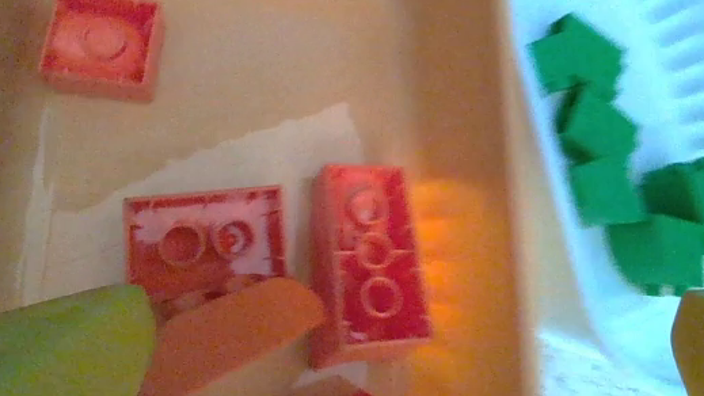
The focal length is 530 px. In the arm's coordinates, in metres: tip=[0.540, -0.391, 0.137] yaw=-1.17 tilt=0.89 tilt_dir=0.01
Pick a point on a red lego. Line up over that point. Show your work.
Red lego: pixel (366, 270)
Going straight down, the gripper lands at: (306, 307)
Gap right in the image: about 0.021 m
Gap up in the image: about 0.012 m
Image right, in the arm's axes = (cos(yaw), sin(yaw)) = (cos(-1.17), sin(-1.17)) = (0.390, -0.921)
Image up, in the arm's axes = (-sin(yaw), cos(yaw)) = (0.921, 0.390)
Move = gap right * image right + gap up * image up = 0.021 * (0.390, -0.921) + 0.012 * (0.921, 0.390) = (0.019, -0.015) m
Goal = tip + move = (0.540, -0.391) + (0.019, -0.015) = (0.559, -0.406) m
Length of the move = sqrt(0.019^2 + (-0.015)^2) = 0.024 m
Lined up before the move (within 0.02 m)? 0.024 >= 0.02, so no
